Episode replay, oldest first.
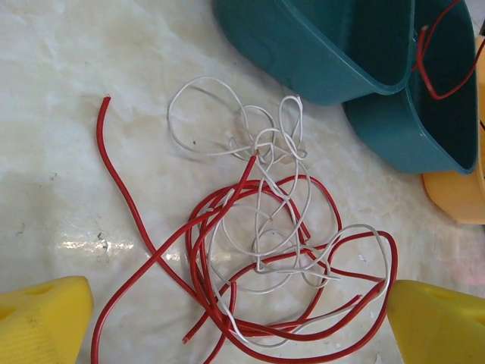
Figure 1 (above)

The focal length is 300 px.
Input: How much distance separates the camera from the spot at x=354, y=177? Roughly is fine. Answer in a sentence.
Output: Judging by eye, the spot at x=354, y=177 is 29 cm from the camera.
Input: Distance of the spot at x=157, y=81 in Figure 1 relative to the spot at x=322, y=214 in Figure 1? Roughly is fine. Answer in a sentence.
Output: The direct distance between the spot at x=322, y=214 in Figure 1 and the spot at x=157, y=81 in Figure 1 works out to 17 cm.
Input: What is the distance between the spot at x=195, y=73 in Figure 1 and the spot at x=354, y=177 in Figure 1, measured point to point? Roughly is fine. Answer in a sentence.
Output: A string stretched from the spot at x=195, y=73 in Figure 1 to the spot at x=354, y=177 in Figure 1 would measure 18 cm.
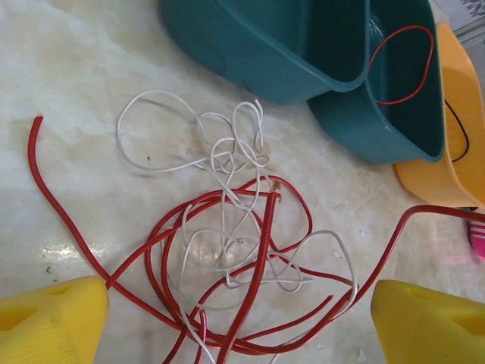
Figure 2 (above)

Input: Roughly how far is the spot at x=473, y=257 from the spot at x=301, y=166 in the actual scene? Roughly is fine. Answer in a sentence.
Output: Going straight from the spot at x=473, y=257 to the spot at x=301, y=166 covers 44 cm.
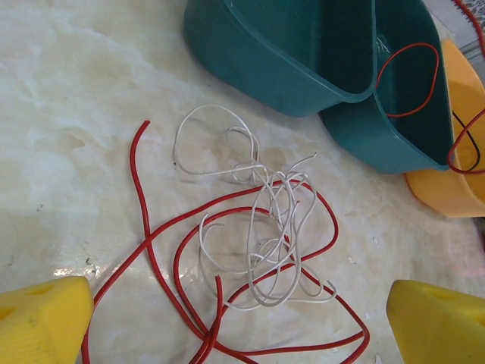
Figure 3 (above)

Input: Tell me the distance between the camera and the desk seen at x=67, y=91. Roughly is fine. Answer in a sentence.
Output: From the viewpoint of this photo, the desk seen at x=67, y=91 is 17 cm away.
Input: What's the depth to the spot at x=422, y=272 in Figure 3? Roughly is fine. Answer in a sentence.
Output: The camera is separated from the spot at x=422, y=272 in Figure 3 by 36 cm.
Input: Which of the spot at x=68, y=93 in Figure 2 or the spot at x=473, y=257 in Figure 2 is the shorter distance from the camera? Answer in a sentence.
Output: Comparing the spot at x=68, y=93 in Figure 2 with the spot at x=473, y=257 in Figure 2, the nearer to the camera is the spot at x=68, y=93 in Figure 2.
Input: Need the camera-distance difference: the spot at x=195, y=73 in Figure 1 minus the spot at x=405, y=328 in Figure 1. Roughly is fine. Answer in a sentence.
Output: Relative to the camera, the spot at x=195, y=73 in Figure 1 is deeper than the spot at x=405, y=328 in Figure 1 by 11 cm.
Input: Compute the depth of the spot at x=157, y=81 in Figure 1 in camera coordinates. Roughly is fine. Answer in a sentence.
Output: The scene depth at the spot at x=157, y=81 in Figure 1 is 18 cm.
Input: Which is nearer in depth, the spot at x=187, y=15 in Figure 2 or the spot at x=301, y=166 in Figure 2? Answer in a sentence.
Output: Comparing the spot at x=187, y=15 in Figure 2 and the spot at x=301, y=166 in Figure 2, the smaller distance from the camera belongs to the spot at x=187, y=15 in Figure 2.
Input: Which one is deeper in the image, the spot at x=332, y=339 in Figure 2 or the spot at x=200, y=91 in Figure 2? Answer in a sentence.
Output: Between the spot at x=200, y=91 in Figure 2 and the spot at x=332, y=339 in Figure 2, the one lying at greater depth is the spot at x=332, y=339 in Figure 2.
